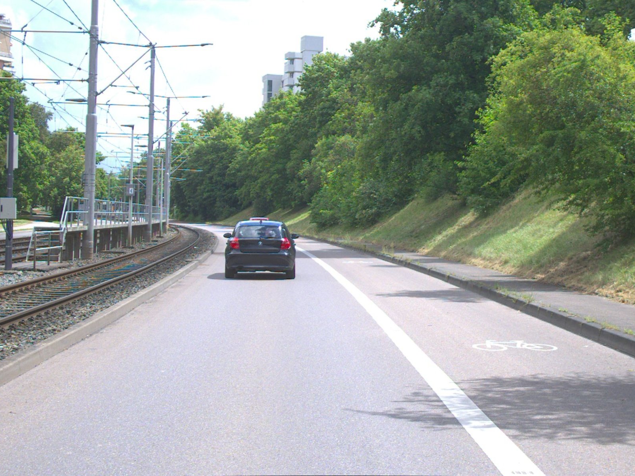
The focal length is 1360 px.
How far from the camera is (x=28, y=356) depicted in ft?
44.6

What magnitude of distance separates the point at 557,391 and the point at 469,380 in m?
1.08

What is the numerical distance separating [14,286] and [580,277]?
1156cm

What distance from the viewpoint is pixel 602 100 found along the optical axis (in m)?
26.2

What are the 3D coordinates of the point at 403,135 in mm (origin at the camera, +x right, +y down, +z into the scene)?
(3573, -4194, 56229)

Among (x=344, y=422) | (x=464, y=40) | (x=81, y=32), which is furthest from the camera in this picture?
(x=464, y=40)

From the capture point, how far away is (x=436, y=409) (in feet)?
36.4

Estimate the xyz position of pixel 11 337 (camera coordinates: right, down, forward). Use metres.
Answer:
(-3.74, 1.21, 16.63)

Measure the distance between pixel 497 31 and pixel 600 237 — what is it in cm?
2791

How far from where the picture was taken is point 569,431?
9.94 meters

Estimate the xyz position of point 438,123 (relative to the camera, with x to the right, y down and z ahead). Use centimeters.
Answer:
(500, -471, 5608)

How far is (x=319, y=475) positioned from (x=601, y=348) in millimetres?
8649

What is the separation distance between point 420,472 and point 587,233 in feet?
81.7

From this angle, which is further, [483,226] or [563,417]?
[483,226]

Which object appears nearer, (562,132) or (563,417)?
(563,417)

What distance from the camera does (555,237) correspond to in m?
34.9

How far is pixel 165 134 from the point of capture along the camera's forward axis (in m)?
74.9

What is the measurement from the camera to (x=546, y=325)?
64.0 ft

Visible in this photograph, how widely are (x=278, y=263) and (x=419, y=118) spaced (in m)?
26.3

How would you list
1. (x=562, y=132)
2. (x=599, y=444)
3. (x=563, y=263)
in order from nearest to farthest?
(x=599, y=444) → (x=562, y=132) → (x=563, y=263)

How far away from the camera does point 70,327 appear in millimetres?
17374

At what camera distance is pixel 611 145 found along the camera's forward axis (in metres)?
26.2

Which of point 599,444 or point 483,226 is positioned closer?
point 599,444
